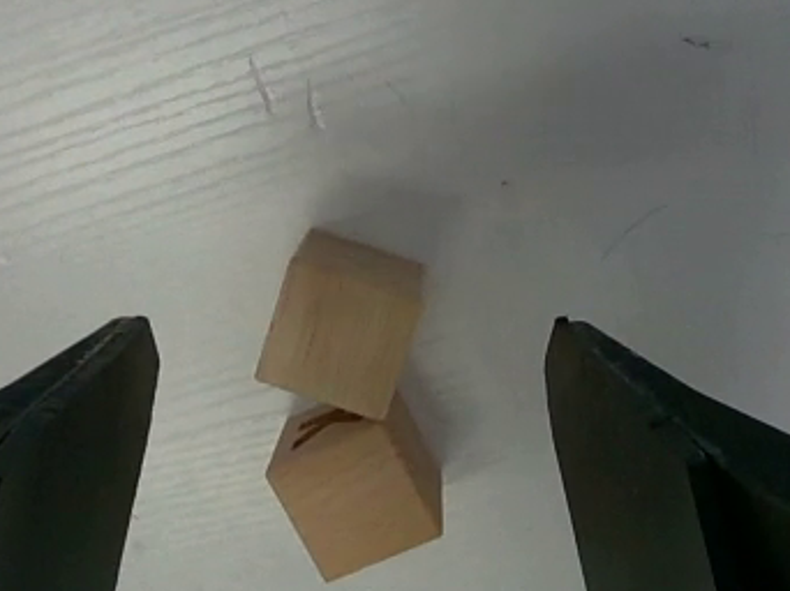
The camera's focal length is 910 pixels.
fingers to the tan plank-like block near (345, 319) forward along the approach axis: 1in
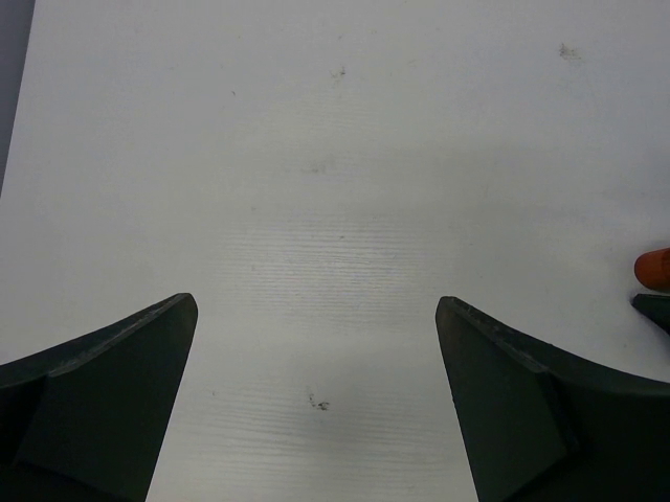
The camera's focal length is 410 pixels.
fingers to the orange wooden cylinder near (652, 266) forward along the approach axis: 4in
